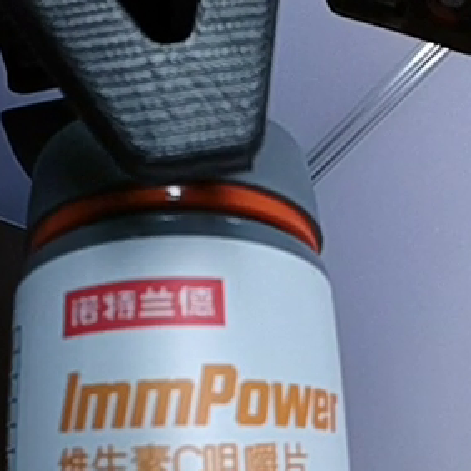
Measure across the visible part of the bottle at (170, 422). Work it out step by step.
True size: about 4.4 cm
Opposite edges: (10, 422), (343, 422)
Apparent size = 343 - 10 = 333 px
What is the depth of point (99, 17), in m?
0.06
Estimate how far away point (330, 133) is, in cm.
85.2
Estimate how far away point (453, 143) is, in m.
0.72
